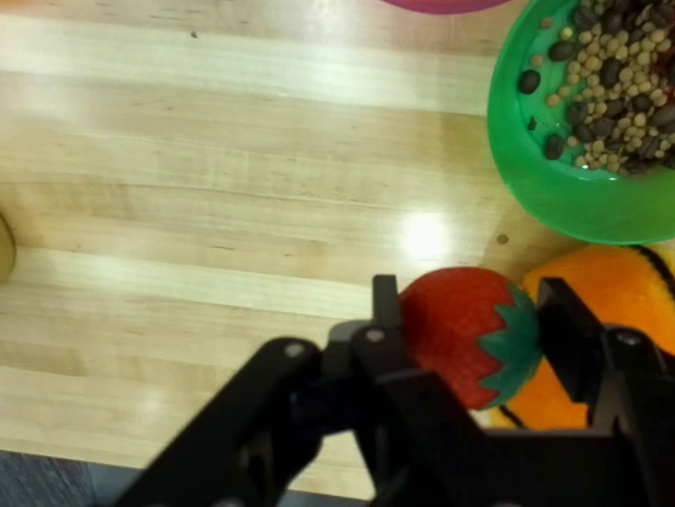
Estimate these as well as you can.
Which of the point at (x=471, y=133) and the point at (x=260, y=385) is at the front, depth-wise?
Answer:
point at (x=260, y=385)
Depth order question: does the point at (x=312, y=196) come after the point at (x=39, y=293) going away from the camera? (Y/N)
Answer:
N
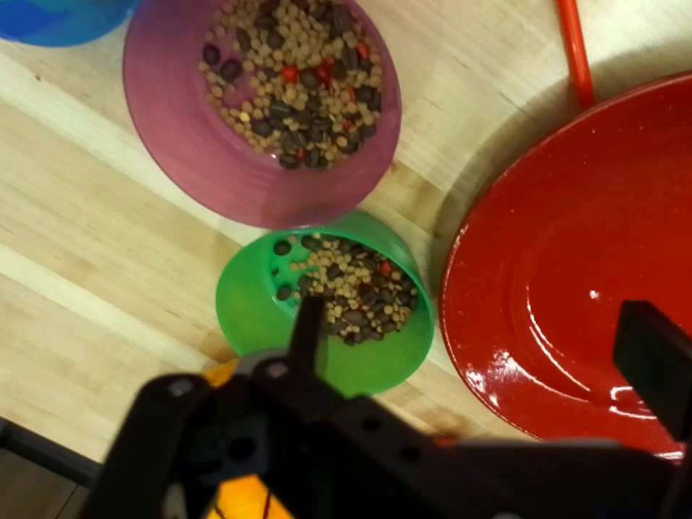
Which of the point at (x=561, y=214) and the point at (x=540, y=388) is at the front, depth-wise?
Answer:
point at (x=561, y=214)
Depth order question: does the point at (x=663, y=289) come after the point at (x=334, y=398) going away from the camera? (Y/N)
Answer:
Y
